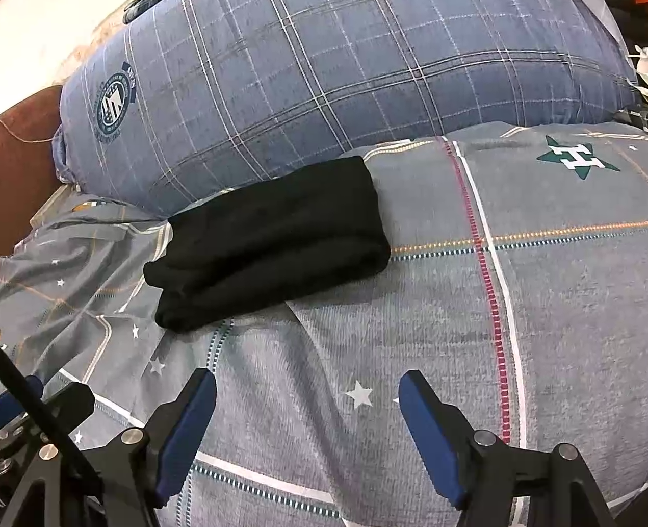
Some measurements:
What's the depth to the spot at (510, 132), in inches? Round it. 13 in.
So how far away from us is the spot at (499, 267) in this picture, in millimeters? 205 mm.
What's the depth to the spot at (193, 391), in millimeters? 90 mm.
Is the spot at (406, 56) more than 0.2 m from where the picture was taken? Yes.
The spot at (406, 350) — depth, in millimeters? 189 mm.
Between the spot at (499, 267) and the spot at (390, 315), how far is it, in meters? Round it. 0.09 m.
